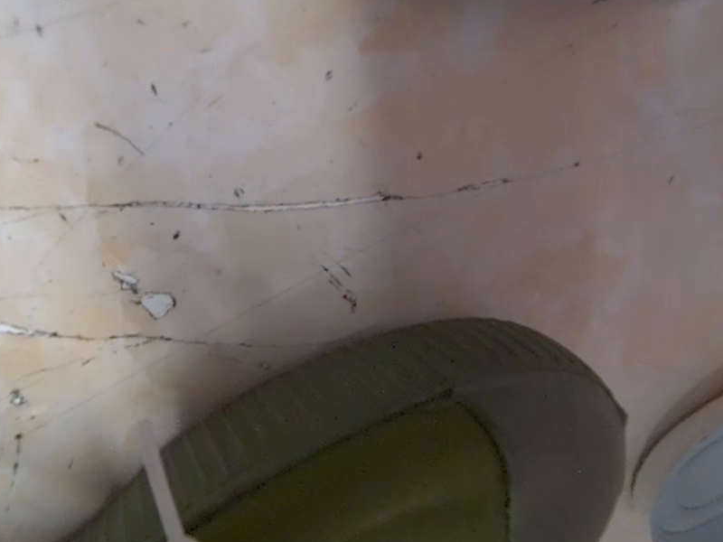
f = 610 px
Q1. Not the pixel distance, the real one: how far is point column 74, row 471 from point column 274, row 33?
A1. They're about 10.1 centimetres apart.

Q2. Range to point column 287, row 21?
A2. Roughly 11.8 centimetres from the viewpoint.

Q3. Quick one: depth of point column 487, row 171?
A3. Around 15.6 centimetres.

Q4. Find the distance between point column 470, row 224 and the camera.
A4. Around 16.0 centimetres.

